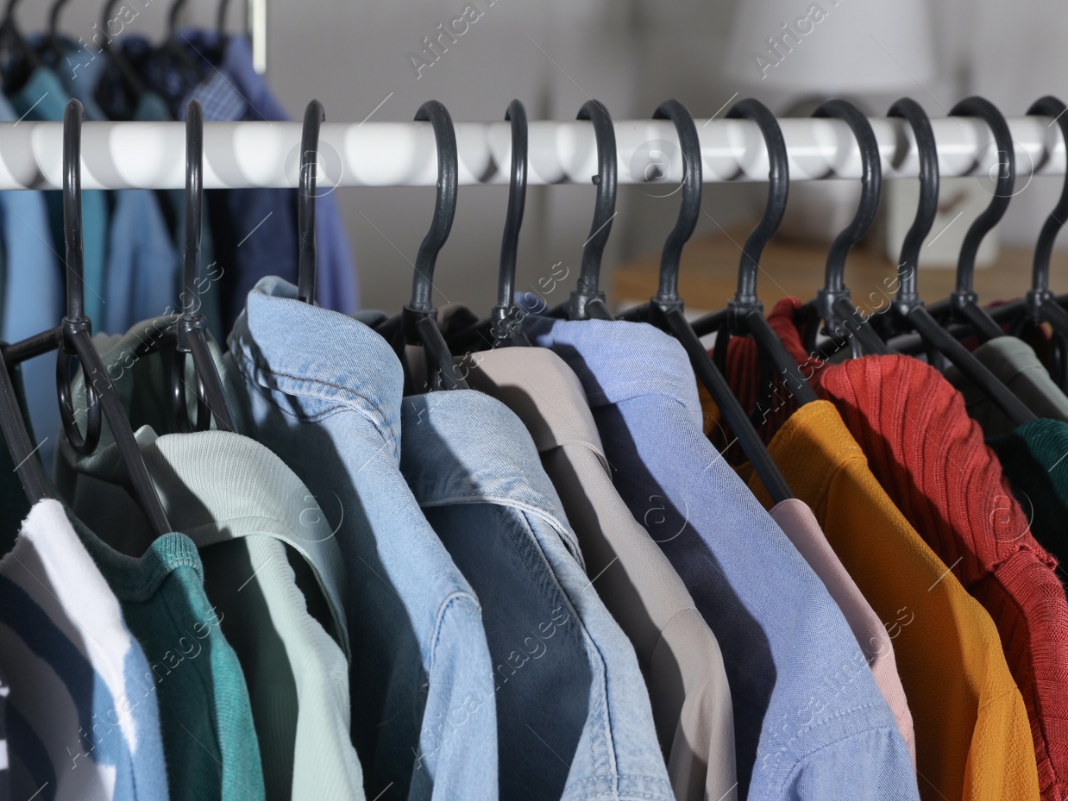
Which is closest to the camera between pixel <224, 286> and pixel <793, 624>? pixel <793, 624>
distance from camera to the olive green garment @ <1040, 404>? 103.3 cm
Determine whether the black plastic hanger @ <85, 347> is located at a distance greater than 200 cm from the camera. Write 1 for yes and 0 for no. 0
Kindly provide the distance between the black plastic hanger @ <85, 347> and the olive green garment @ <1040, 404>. 54.5 cm
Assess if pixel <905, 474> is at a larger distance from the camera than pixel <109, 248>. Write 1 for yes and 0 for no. 0
